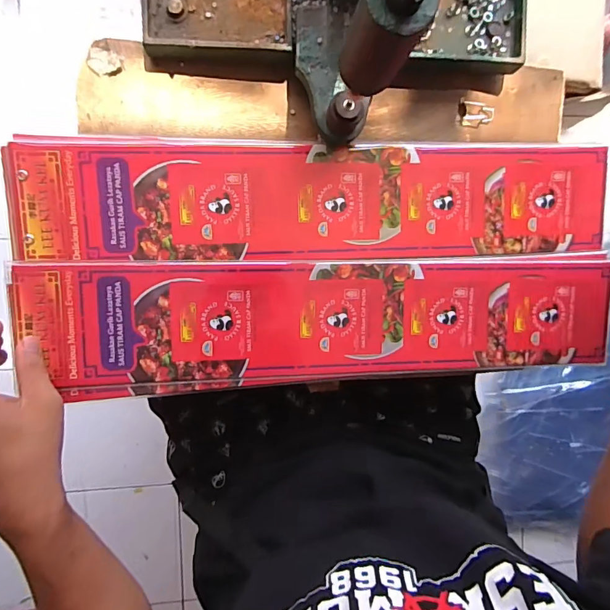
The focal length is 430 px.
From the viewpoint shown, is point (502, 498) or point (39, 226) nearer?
point (39, 226)

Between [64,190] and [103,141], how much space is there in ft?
0.187

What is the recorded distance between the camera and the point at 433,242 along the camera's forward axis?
441 mm

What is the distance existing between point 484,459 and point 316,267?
3.542 feet

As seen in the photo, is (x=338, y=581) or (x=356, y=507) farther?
(x=356, y=507)

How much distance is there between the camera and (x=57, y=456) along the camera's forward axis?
0.348 meters

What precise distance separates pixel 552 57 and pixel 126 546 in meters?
1.453

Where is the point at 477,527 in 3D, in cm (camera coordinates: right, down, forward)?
(14.9, 19.2, 37.3)

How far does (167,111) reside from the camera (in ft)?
1.348

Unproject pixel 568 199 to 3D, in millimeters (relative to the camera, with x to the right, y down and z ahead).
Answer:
(276, -111, 453)

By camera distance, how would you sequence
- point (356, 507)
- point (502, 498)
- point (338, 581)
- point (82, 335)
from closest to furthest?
point (338, 581), point (82, 335), point (356, 507), point (502, 498)

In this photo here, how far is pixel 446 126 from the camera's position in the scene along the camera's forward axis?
1.447 ft

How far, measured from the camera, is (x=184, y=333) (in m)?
0.398

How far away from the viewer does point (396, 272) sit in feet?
1.380

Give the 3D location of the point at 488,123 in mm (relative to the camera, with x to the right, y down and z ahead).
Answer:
(190, -188, 448)

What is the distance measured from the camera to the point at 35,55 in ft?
3.664

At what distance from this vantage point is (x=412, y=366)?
43.5cm

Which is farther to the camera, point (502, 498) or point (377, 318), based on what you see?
point (502, 498)

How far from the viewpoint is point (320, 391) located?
61.3 centimetres

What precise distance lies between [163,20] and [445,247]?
340 millimetres

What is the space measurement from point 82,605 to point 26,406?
0.168 m

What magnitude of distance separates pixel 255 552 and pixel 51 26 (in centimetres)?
129.1

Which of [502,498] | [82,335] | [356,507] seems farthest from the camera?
[502,498]
